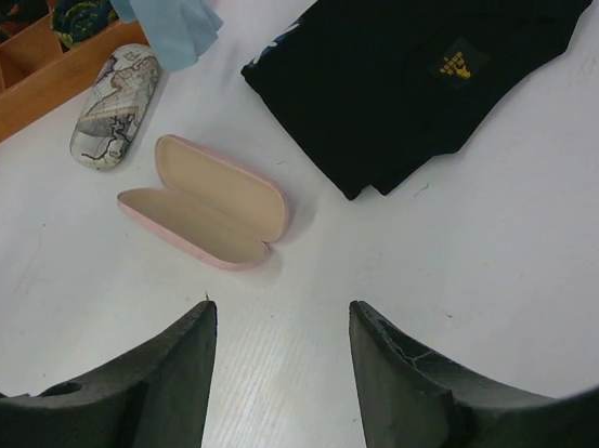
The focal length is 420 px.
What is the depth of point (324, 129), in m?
0.391
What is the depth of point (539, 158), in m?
0.344
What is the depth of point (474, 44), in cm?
37.5
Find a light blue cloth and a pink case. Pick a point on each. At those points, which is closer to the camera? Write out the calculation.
Light blue cloth: pixel (181, 27), depth ≈ 35.7 cm
Pink case: pixel (219, 211), depth ≈ 40.8 cm
Compare the depths: 35.7 < 40.8
Answer: light blue cloth
